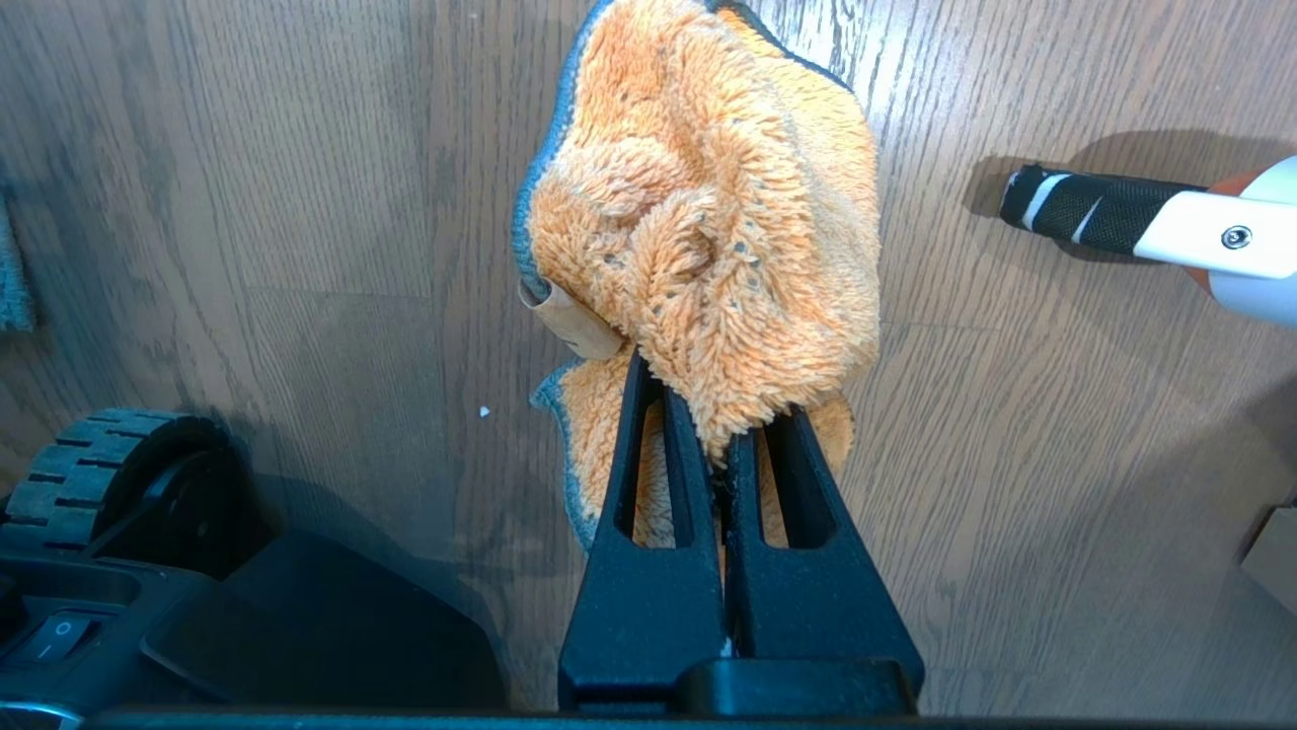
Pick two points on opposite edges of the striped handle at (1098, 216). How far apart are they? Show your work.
Actual size ~ 3.5 cm
Edge pixels: (1095, 247), (1104, 176)
Apparent size = sqrt((1104 - 1095)**2 + (247 - 176)**2) = 72 px
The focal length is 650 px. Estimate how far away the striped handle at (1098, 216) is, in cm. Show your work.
Distance from the camera = focal length * actual size / apparent size = 650 * 3.5 / 72 = 31.6 cm
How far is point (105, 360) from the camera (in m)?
0.455
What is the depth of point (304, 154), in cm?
39.5
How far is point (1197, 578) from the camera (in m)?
0.509
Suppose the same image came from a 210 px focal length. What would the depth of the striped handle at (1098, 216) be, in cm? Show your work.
Distance from the camera = focal length * actual size / apparent size = 210 * 3.5 / 72 = 10.2 cm
